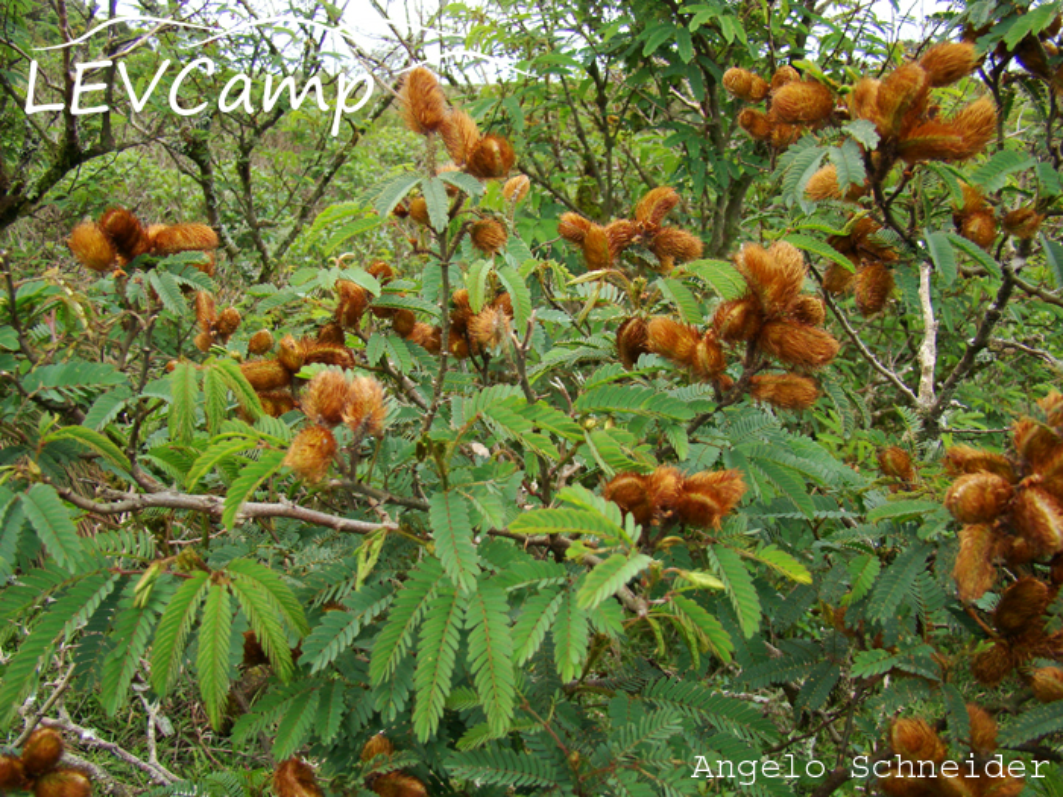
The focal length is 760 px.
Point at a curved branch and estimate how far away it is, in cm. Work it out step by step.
Position in the image: (217, 507)
Endpoints: (56, 489), (397, 526)
Apparent size = sqrt((397 - 56)**2 + (526 - 489)**2) = 343 px
True size ~ 13.7 cm
Depth = focal length * true size / apparent size = 760 * 13.7 / 343 = 30.4 cm
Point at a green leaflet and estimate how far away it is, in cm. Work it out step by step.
Position in the image: (436, 659)
Endpoints: (422, 740), (448, 585)
Apparent size = sqrt((448 - 422)**2 + (740 - 585)**2) = 157 px
True size ~ 5.7 cm
Depth = focal length * true size / apparent size = 760 * 5.7 / 157 = 27.6 cm
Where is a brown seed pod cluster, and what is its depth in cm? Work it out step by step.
Position in the image: (778, 324)
Endpoints: (758, 246), (799, 409)
Apparent size = sqrt((799 - 758)**2 + (409 - 246)**2) = 168 px
True size ~ 7.2 cm
Depth = focal length * true size / apparent size = 760 * 7.2 / 168 = 32.6 cm
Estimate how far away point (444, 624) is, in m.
0.284
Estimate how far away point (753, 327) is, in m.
0.336
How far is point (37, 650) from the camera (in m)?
0.278
